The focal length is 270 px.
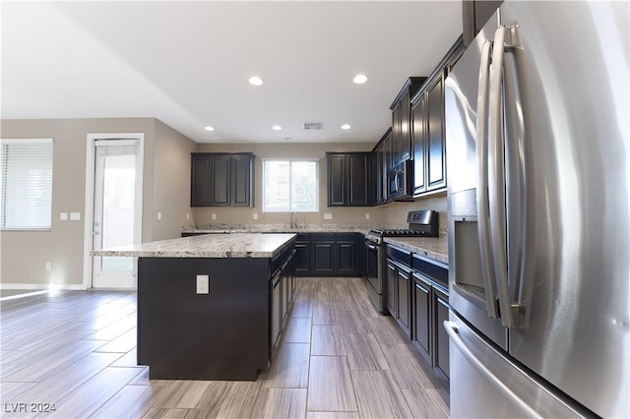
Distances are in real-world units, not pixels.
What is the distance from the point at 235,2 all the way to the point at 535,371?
8.40ft

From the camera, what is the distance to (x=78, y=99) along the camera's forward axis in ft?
11.9

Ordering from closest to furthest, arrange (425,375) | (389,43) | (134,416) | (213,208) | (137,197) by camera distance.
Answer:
(134,416)
(425,375)
(389,43)
(137,197)
(213,208)

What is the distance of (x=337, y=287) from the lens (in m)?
4.34

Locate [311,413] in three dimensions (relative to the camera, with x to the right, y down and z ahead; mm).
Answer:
(-20, 1173, 1540)

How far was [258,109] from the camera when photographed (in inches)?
152

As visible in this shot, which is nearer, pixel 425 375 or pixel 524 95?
pixel 524 95

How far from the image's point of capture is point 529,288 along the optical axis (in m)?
0.64

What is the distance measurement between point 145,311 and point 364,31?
2.75 metres

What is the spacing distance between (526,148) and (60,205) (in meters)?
5.80

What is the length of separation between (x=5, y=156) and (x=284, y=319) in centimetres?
542

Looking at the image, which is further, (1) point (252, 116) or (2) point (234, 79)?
(1) point (252, 116)

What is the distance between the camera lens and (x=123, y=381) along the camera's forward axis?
1.86m

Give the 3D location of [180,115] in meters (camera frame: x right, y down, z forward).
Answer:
(-2.08, -1.45, 4.14)

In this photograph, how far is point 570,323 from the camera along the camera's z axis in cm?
55

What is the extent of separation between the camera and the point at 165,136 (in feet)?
14.9

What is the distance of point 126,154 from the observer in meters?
4.29

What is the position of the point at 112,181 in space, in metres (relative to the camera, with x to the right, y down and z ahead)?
(-3.24, -0.45, 4.30)

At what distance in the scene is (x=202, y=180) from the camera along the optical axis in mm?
5449

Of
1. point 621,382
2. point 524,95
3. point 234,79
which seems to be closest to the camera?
point 621,382

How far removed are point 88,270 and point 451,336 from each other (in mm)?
5211

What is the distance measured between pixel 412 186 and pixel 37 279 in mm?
5761

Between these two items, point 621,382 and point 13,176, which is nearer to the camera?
point 621,382
